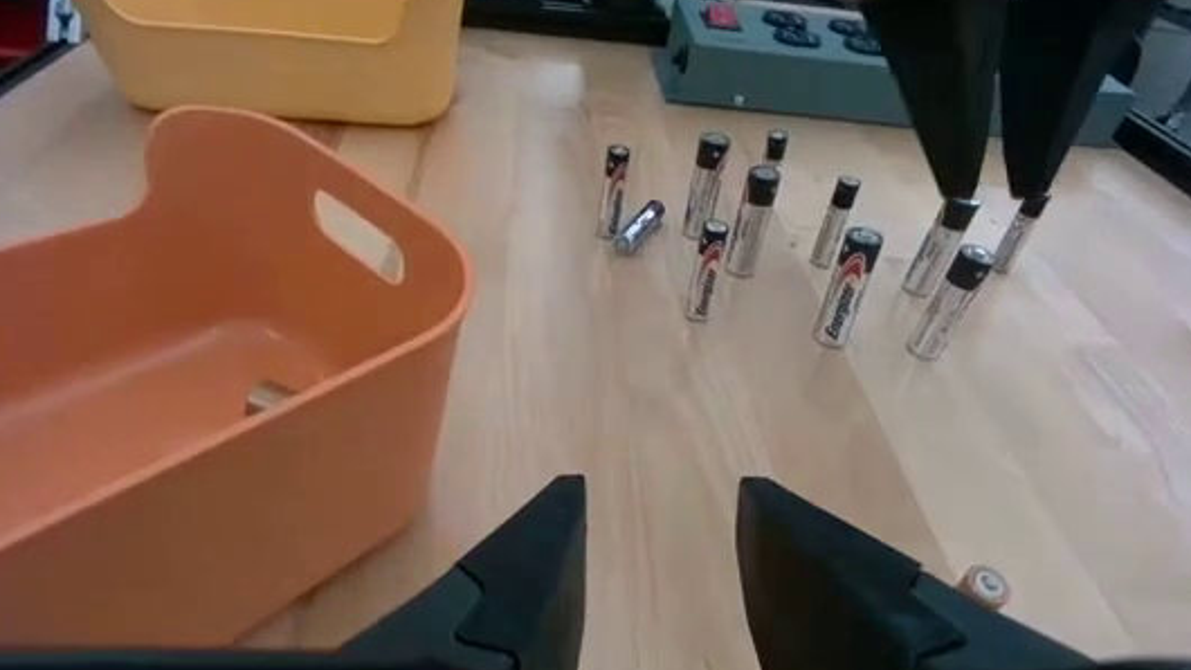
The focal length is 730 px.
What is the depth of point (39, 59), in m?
0.428
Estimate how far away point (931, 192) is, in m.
0.434
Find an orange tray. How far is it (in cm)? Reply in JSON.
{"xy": [106, 513], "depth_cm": 11.7}
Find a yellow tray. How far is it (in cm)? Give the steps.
Position in the image: (282, 41)
Edge pixels: (95, 46), (455, 46)
Size in the image = 455 - 95 = 360 px
Actual size ~ 17.8 cm
Depth = focal length * actual size / size in the image = 730 * 17.8 / 360 = 36.1 cm
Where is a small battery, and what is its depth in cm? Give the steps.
Position in the image: (866, 239)
Edge pixels: (825, 345), (868, 227)
Size in the image = sqrt((868 - 825)**2 + (345 - 227)**2) = 126 px
Actual size ~ 5.2 cm
Depth = focal length * actual size / size in the image = 730 * 5.2 / 126 = 30.1 cm
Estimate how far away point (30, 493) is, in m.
0.203
